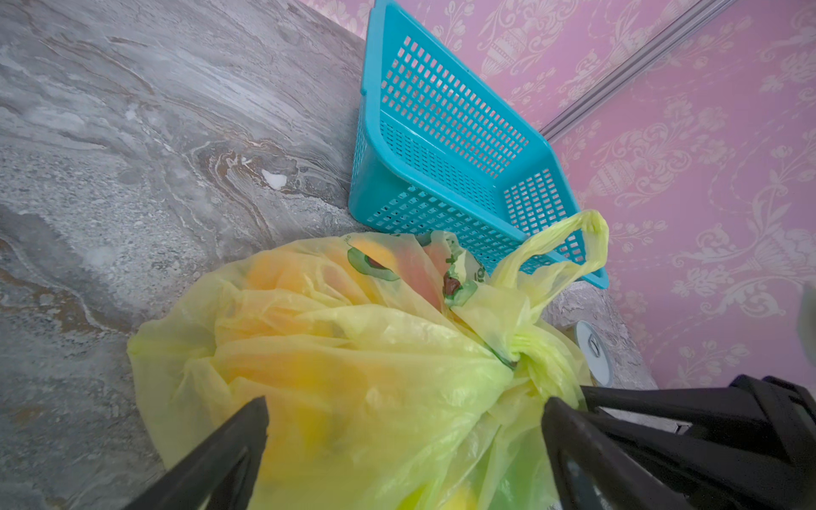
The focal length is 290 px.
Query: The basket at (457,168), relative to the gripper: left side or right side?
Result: Right.
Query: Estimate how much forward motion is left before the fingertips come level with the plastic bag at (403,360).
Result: 3.2 cm.
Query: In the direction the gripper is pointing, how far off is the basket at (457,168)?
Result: 41.8 cm.
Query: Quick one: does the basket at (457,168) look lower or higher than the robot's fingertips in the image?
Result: Higher.
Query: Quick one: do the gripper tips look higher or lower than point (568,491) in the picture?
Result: Higher.
